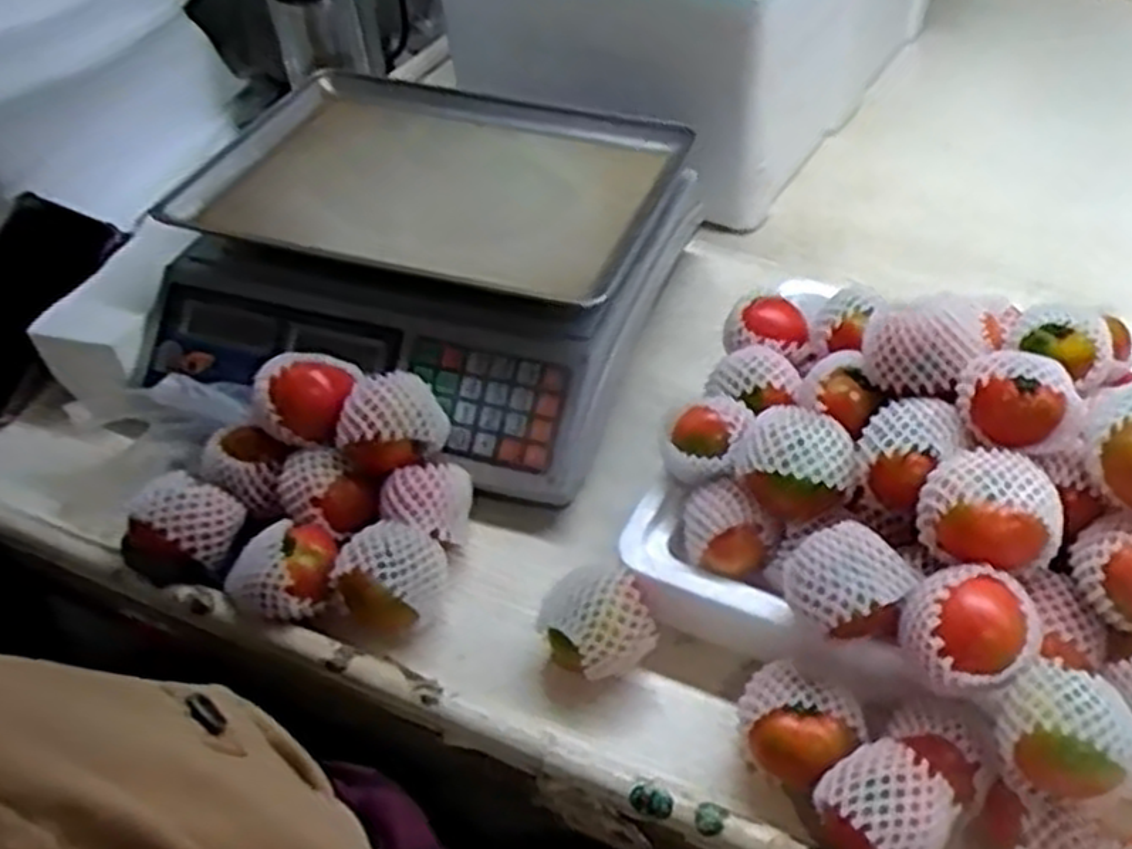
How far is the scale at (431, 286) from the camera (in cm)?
77.8
